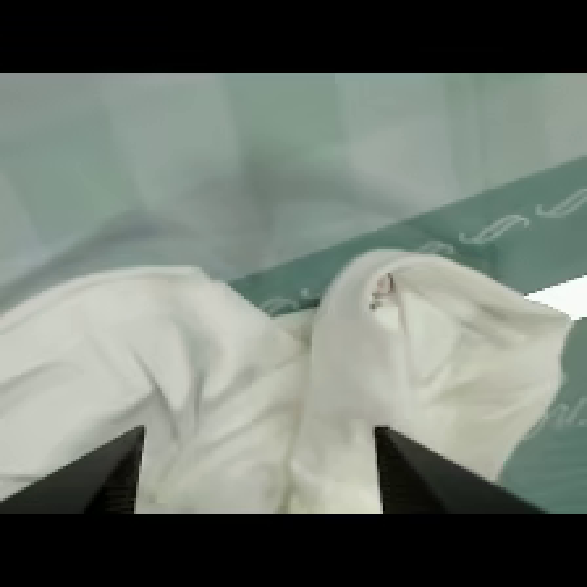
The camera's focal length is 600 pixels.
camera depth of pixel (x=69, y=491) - 14.1 cm.
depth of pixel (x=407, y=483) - 16.7 cm.
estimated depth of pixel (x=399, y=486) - 17.4 cm.
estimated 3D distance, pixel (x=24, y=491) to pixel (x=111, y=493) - 2.6 cm.
